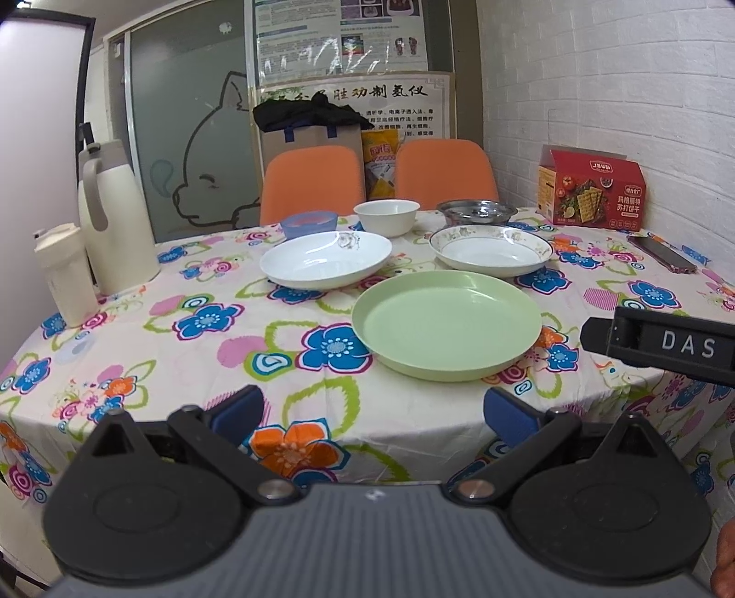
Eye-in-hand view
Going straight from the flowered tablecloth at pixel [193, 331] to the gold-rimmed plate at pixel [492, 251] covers 42.9 cm.
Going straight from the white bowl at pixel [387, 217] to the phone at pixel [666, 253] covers 52.4 cm.
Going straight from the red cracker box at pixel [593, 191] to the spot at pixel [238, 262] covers 69.3 cm.
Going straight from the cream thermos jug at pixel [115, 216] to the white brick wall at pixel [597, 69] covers 111.6 cm.
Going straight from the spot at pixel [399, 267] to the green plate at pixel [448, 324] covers 15.9 cm.
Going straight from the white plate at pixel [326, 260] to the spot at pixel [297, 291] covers 9.5 cm.
